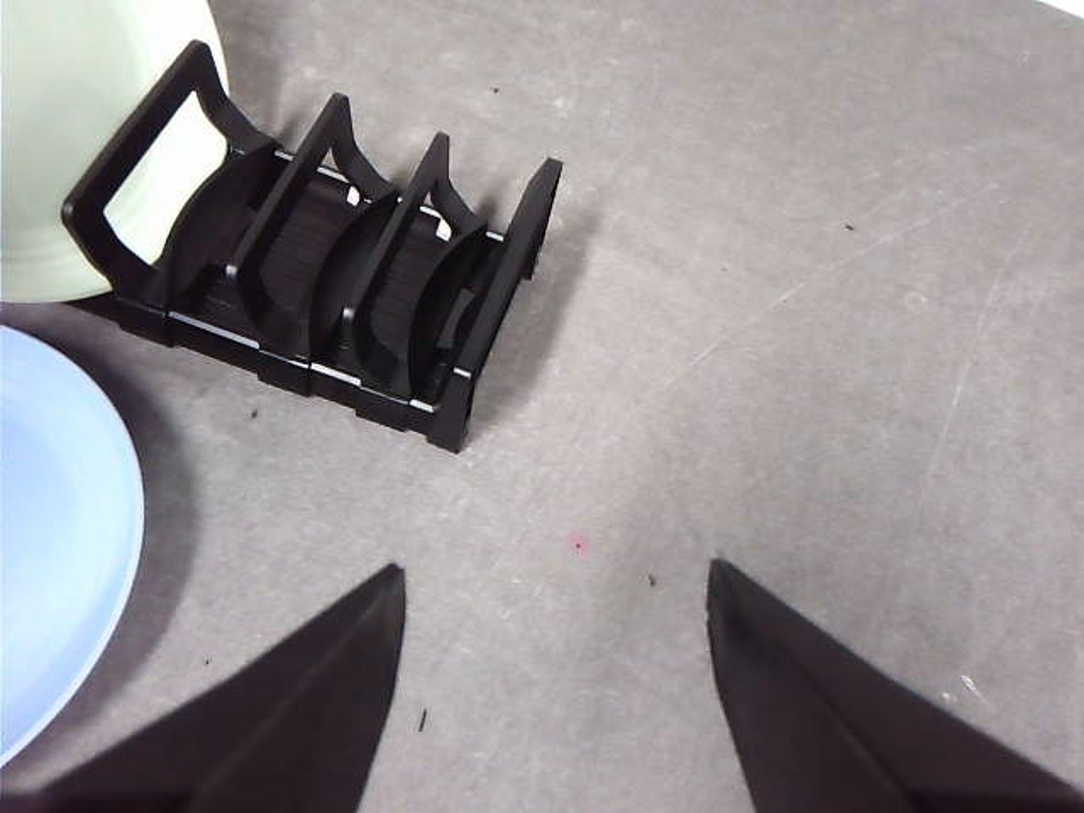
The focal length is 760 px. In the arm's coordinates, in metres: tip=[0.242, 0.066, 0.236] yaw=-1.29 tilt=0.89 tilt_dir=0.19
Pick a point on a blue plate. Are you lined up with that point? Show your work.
Blue plate: pixel (73, 486)
Going straight down, the gripper lands at: (490, 736)
Gap right in the image: about -0.174 m
Gap up in the image: about 0.086 m
Image right, in the arm's axes = (cos(yaw), sin(yaw)) = (cos(-1.29), sin(-1.29)) = (0.277, -0.961)
Image up, in the arm's axes = (-sin(yaw), cos(yaw)) = (0.961, 0.277)
Move = gap right * image right + gap up * image up = -0.174 * (0.277, -0.961) + 0.086 * (0.961, 0.277) = (0.034, 0.191) m
Target = tip + move = (0.242, 0.066) + (0.034, 0.191) = (0.276, 0.257) m
Distance to move = sqrt(0.034^2 + 0.191^2) = 0.194 m
Lined up (within 0.02 m)? 0.194 >= 0.02, so no
